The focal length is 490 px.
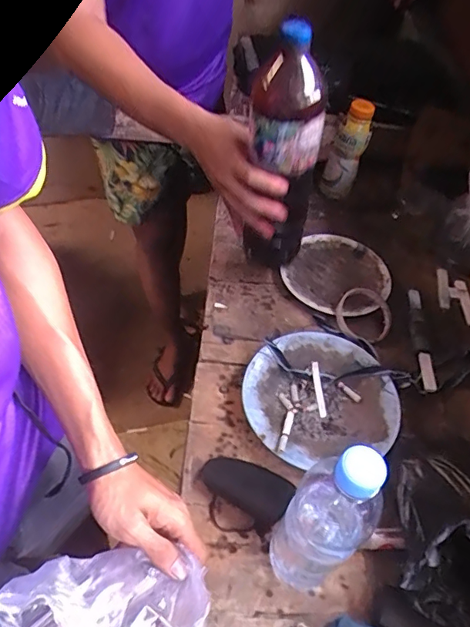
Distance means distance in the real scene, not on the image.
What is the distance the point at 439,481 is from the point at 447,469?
16 mm

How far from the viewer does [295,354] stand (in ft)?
2.150

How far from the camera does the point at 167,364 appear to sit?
1540 millimetres

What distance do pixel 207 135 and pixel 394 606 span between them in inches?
22.01

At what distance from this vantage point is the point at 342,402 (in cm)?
62.8

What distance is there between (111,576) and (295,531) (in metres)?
0.162

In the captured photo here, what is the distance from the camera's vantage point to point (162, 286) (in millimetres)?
1515

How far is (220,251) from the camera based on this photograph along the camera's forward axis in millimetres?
784

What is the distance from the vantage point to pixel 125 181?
1.125 meters

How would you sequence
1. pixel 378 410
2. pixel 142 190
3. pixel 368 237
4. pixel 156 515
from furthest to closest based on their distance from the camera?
1. pixel 142 190
2. pixel 368 237
3. pixel 378 410
4. pixel 156 515

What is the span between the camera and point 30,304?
44.2cm

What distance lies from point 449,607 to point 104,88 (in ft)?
2.460

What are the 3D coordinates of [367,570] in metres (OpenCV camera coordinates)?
(0.136, 0.265, 0.505)

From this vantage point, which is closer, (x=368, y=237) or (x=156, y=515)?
(x=156, y=515)

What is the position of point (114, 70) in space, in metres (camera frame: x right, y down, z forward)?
(-0.169, -0.340, 0.686)

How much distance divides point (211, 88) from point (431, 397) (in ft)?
2.663

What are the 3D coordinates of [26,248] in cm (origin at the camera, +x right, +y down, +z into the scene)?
(-19.0, -5.9, 44.7)

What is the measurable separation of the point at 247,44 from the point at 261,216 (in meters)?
0.792

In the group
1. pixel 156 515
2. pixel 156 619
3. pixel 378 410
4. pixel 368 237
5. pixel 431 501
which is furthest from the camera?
pixel 368 237

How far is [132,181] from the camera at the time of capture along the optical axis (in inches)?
44.34

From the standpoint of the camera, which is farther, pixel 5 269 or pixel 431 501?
pixel 431 501

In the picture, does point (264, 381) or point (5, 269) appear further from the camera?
point (264, 381)

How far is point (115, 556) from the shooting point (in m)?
0.428
